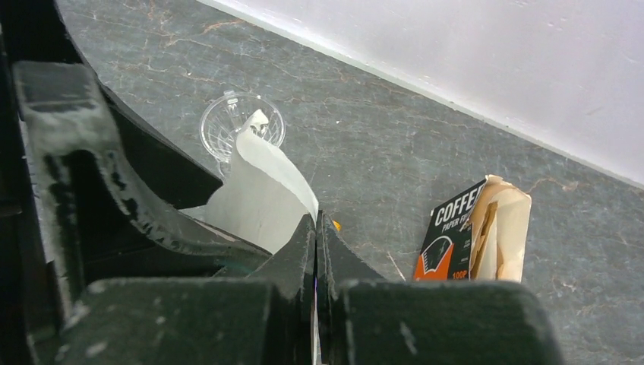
[request] What is the depth value of point (x=326, y=285)? Give it in inches.
[reply] 2.9
[request] Is point (x=57, y=24) nearer to the camera than point (x=578, y=319), or the other way round?
[reply] point (x=57, y=24)
[request] Taking 2 inches as the threshold, is point (x=227, y=247) beyond it from the camera? Answer yes or no.
[reply] yes
[request] Give me the range from the camera to point (x=310, y=140). Give it in inches.
[reply] 20.2
[request] Is point (x=123, y=315) further back in the scene than point (x=477, y=263)? Answer yes or no.
[reply] no
[request] Point (x=57, y=24) and point (x=227, y=247): distance? Give it in inches.
[reply] 3.4
